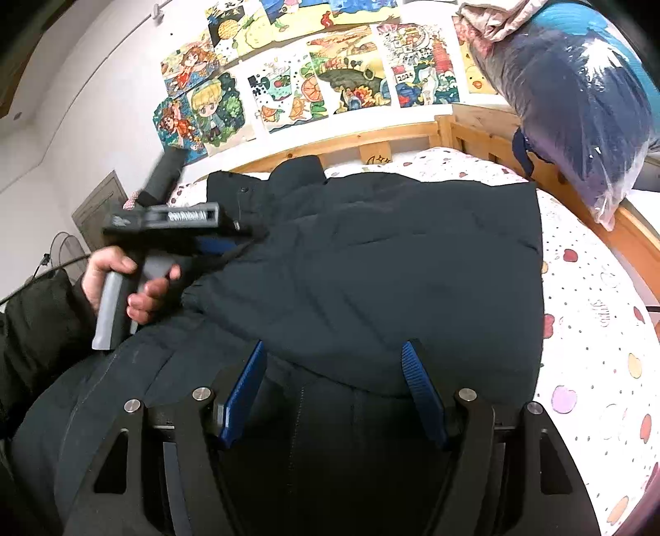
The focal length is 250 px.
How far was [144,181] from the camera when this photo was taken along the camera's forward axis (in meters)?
1.08

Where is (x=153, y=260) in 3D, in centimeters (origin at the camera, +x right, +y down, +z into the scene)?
(-17.2, -1.6, 20.1)

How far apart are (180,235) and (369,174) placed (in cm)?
25.8

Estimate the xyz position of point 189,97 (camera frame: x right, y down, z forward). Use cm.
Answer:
(-64.3, -81.2, 78.9)

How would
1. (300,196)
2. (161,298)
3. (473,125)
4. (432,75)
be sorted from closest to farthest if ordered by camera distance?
(161,298) < (300,196) < (473,125) < (432,75)

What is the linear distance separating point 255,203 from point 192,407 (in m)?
0.39

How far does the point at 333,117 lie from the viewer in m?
0.86

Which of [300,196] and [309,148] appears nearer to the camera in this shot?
[300,196]

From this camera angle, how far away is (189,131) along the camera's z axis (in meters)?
0.91

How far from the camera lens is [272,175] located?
0.41 metres

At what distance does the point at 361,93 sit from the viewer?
2.560ft

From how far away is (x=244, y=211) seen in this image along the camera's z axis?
412 millimetres

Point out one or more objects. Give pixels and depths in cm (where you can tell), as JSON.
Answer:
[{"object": "wall", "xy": [275, 143], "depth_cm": 94.4}, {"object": "dark padded coat", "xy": [371, 264]}, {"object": "bed", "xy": [590, 330]}]

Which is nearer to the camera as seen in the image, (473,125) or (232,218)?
(232,218)

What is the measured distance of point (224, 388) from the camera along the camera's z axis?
0.08m

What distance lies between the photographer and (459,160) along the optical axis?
388mm

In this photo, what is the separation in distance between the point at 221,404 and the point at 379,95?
3.423 feet

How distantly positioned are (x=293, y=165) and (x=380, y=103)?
0.66m
